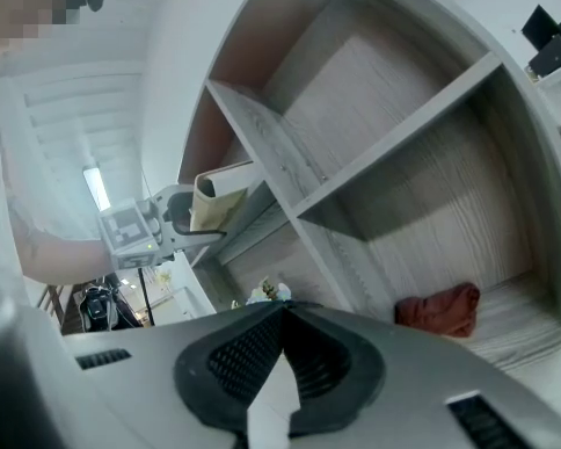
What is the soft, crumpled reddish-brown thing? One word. Cloth
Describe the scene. A tilted wrist-camera view shows a grey wood-grain shelf unit with a crumpled reddish-brown cloth in one compartment. Another gripper on the left holds a cream, book-like item by the shelf, while this camera's own black gripper fingers are at the bottom. A bright ceiling light and a cluttered room are visible behind.
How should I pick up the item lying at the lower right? Pinch a raised fold and lift.
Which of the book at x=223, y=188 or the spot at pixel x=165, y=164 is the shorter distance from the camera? The book at x=223, y=188
